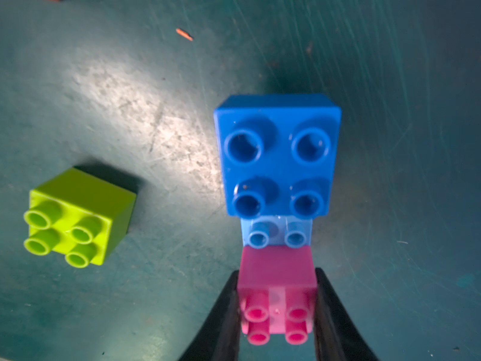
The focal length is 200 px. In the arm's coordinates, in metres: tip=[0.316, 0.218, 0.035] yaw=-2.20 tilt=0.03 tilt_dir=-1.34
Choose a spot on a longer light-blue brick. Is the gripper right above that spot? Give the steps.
Longer light-blue brick: pixel (276, 232)
Spot straight below the gripper: (281, 292)
Error right in the image ~ -0.002 m
Error up in the image ~ 0.030 m
Image right, in the arm's axes = (cos(yaw), sin(yaw)) = (cos(-2.20), sin(-2.20)) = (-0.589, -0.808)
Image up, in the arm's axes = (-sin(yaw), cos(yaw)) = (0.808, -0.589)
Move = error right * image right + error up * image up = -0.002 * (-0.589, -0.808) + 0.030 * (0.808, -0.589) = (0.025, -0.016) m
Goal = tip + move = (0.316, 0.218) + (0.025, -0.016) = (0.341, 0.202) m
Length of the move = sqrt(0.025**2 + (-0.016)**2) = 0.030 m
Lined up (within 0.02 m)? 0.030 >= 0.02, so no
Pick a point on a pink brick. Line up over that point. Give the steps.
Pink brick: pixel (276, 268)
Spot straight below the gripper: (281, 292)
Error right in the image ~ -0.003 m
Error up in the image ~ 0.021 m
Image right, in the arm's axes = (cos(yaw), sin(yaw)) = (cos(-2.20), sin(-2.20)) = (-0.589, -0.808)
Image up, in the arm's axes = (-sin(yaw), cos(yaw)) = (0.808, -0.589)
Move = error right * image right + error up * image up = -0.003 * (-0.589, -0.808) + 0.021 * (0.808, -0.589) = (0.019, -0.010) m
Goal = tip + move = (0.316, 0.218) + (0.019, -0.010) = (0.335, 0.208) m
Length of the move = sqrt(0.019**2 + (-0.010)**2) = 0.021 m
Already lined up (within 0.02 m)? 0.021 >= 0.02, so no
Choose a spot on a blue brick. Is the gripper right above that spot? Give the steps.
Blue brick: pixel (278, 157)
Spot straight below the gripper: (281, 292)
Error right in the image ~ -0.003 m
Error up in the image ~ 0.066 m
Image right, in the arm's axes = (cos(yaw), sin(yaw)) = (cos(-2.20), sin(-2.20)) = (-0.589, -0.808)
Image up, in the arm's axes = (-sin(yaw), cos(yaw)) = (0.808, -0.589)
Move = error right * image right + error up * image up = -0.003 * (-0.589, -0.808) + 0.066 * (0.808, -0.589) = (0.055, -0.036) m
Goal = tip + move = (0.316, 0.218) + (0.055, -0.036) = (0.371, 0.182) m
Length of the move = sqrt(0.055**2 + (-0.036)**2) = 0.066 m
Lined up (within 0.02 m)? 0.066 >= 0.02, so no
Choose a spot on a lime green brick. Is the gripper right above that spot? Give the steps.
Lime green brick: pixel (78, 215)
Spot straight below the gripper: (281, 292)
Error right in the image ~ -0.088 m
Error up in the image ~ 0.035 m
Image right, in the arm's axes = (cos(yaw), sin(yaw)) = (cos(-2.20), sin(-2.20)) = (-0.589, -0.808)
Image up, in the arm's axes = (-sin(yaw), cos(yaw)) = (0.808, -0.589)
Move = error right * image right + error up * image up = -0.088 * (-0.589, -0.808) + 0.035 * (0.808, -0.589) = (0.080, 0.050) m
Goal = tip + move = (0.316, 0.218) + (0.080, 0.050) = (0.396, 0.268) m
Length of the move = sqrt(0.080**2 + 0.050**2) = 0.094 m
Lined up (within 0.02 m)? 0.094 >= 0.02, so no
